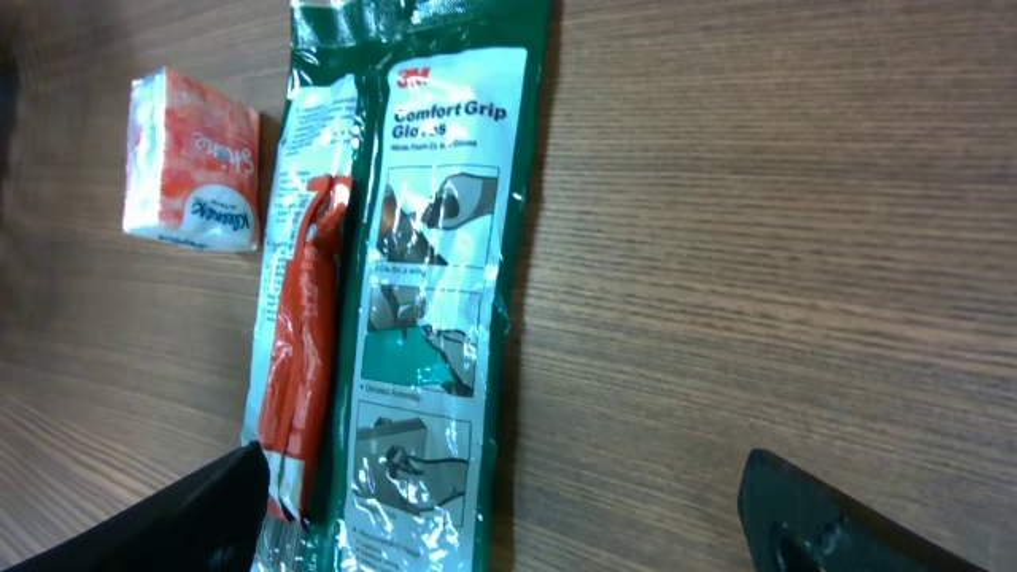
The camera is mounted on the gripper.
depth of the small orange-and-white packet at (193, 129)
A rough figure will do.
23 centimeters
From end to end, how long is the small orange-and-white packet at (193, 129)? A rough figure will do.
8 centimeters
